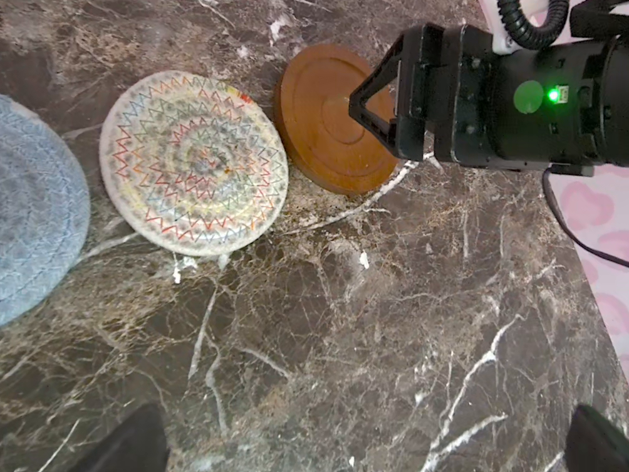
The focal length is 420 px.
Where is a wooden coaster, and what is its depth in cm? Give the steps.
Position in the image: (334, 150)
Endpoints: (309, 47), (350, 194)
Size in the image = sqrt((350 - 309)^2 + (194 - 47)^2) = 153 px
Actual size ≈ 10.6 cm
Distance = focal length * actual size / size in the image = 420 * 10.6 / 153 = 29.1 cm
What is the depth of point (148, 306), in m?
0.219
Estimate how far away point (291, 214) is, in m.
0.281
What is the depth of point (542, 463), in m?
0.366
